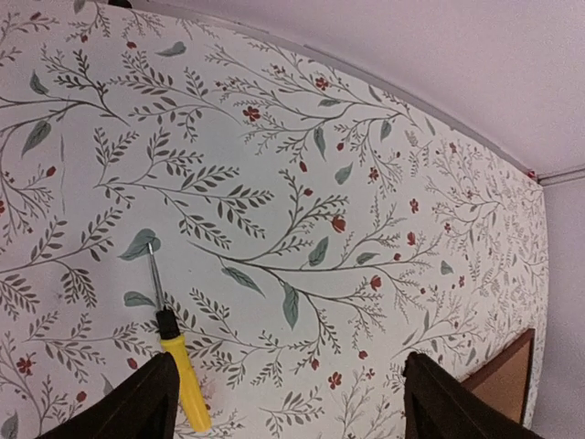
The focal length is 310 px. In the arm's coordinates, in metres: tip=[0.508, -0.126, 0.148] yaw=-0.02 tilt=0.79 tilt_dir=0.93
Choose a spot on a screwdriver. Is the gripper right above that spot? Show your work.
Screwdriver: at (171, 337)
Going straight down, the gripper lands at: (193, 315)
Error right in the picture: about -0.020 m
Error up in the picture: about -0.014 m
Picture right, in the arm's axes = (cos(yaw), sin(yaw)) = (cos(-0.02), sin(-0.02)) = (1.000, -0.020)
Picture up, in the arm's axes = (-sin(yaw), cos(yaw)) = (0.020, 1.000)
Move = error right * picture right + error up * picture up = -0.020 * (1.000, -0.020) + (-0.014) * (0.020, 1.000) = (-0.020, -0.014) m
Goal = tip + move = (0.508, -0.126) + (-0.020, -0.014) = (0.488, -0.140) m
Distance to move = sqrt((-0.020)^2 + (-0.014)^2) = 0.024 m
Lined up (within 0.02 m)? 0.024 >= 0.02, so no
